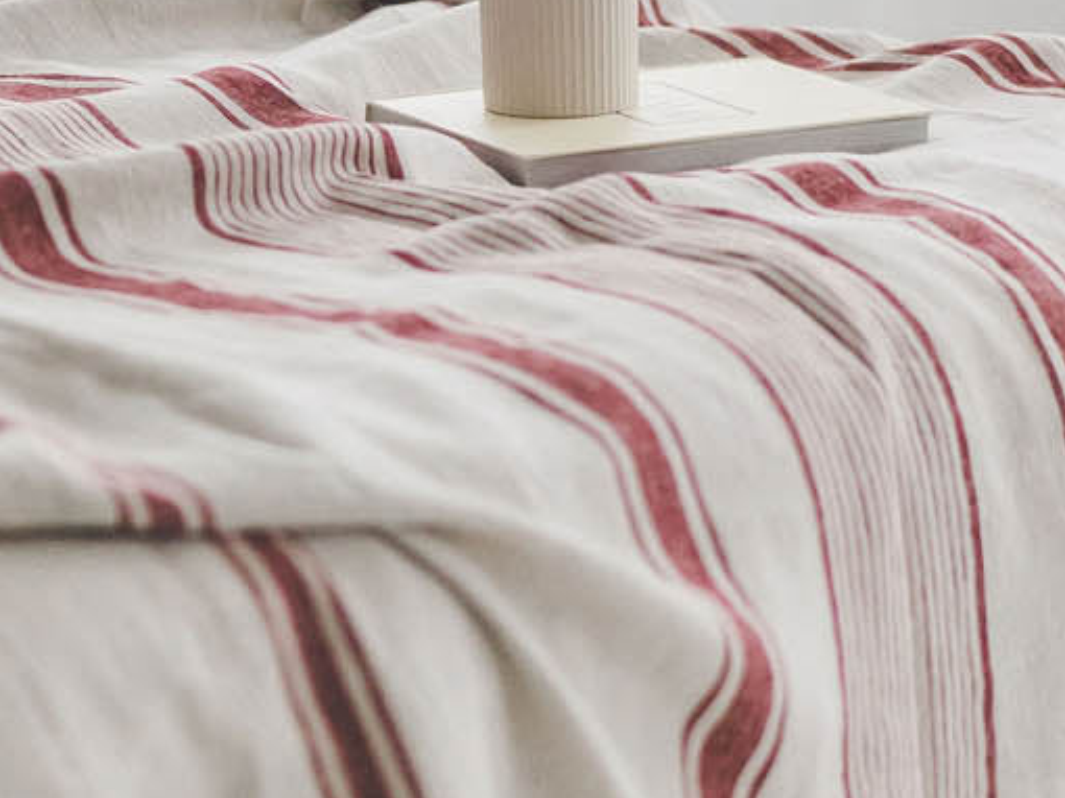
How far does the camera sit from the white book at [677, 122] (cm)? roughly 271.4 centimetres
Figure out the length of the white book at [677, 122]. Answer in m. roughly 0.290 metres
